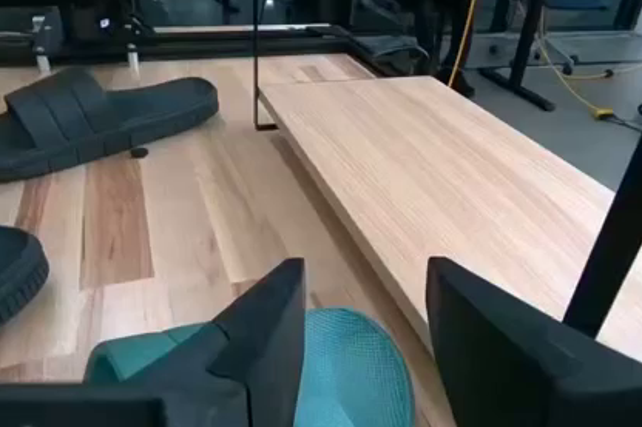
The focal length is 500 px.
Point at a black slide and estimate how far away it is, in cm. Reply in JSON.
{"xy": [67, 124], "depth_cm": 40.7}
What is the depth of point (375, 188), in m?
0.336
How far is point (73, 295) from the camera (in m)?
0.297
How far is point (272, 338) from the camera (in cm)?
6.9
